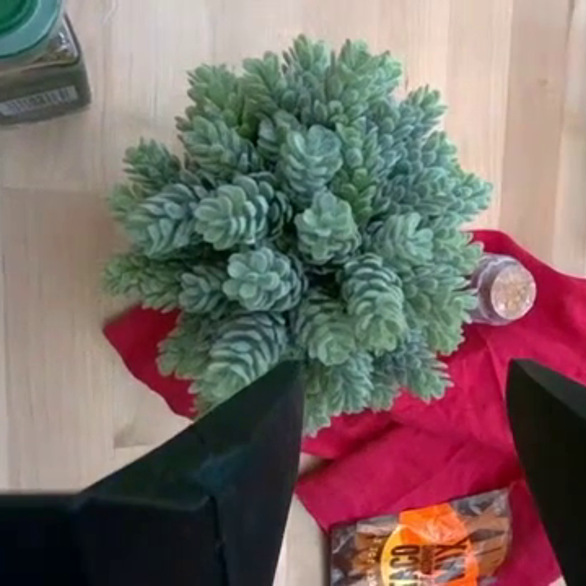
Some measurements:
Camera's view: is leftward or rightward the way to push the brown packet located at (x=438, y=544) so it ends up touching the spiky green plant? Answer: leftward
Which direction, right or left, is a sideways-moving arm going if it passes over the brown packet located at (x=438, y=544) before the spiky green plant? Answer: left
